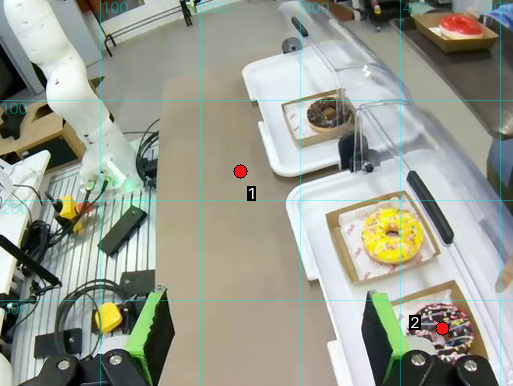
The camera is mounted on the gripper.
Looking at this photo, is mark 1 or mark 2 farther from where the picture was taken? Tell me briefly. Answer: The farther one is mark 1.
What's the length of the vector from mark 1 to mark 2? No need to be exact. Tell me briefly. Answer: Just about 479 mm.
